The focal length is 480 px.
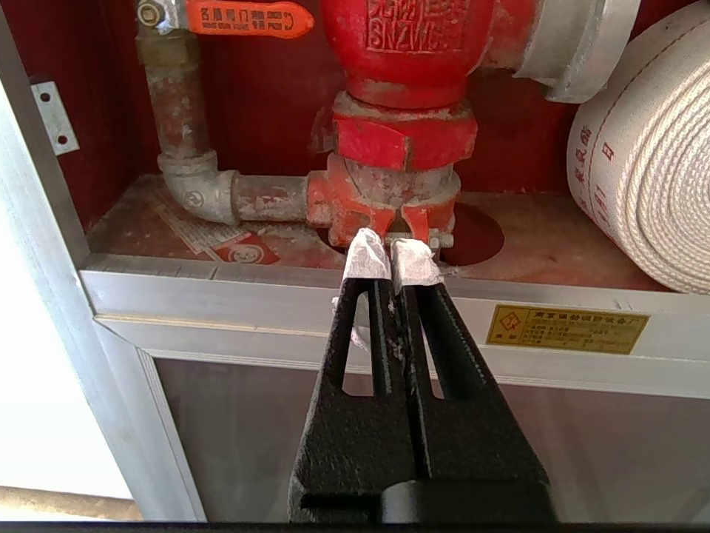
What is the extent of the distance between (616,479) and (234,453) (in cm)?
32.1

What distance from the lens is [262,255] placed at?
1.134 ft

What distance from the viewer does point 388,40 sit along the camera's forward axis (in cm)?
24.4

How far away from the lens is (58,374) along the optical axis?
2.366 feet

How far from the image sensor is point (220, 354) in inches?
13.10

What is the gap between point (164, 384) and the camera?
359 mm

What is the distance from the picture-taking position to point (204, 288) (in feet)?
0.99

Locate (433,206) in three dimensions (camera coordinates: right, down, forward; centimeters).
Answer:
(5.1, -3.9, 31.4)

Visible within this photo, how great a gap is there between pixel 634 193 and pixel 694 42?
0.09 meters

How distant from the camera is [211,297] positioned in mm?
305

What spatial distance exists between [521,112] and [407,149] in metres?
0.15

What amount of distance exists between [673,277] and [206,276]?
0.30 meters

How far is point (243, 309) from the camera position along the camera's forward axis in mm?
309

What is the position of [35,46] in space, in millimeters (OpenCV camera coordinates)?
(-198, -136, 289)

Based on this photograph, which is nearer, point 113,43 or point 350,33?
point 350,33

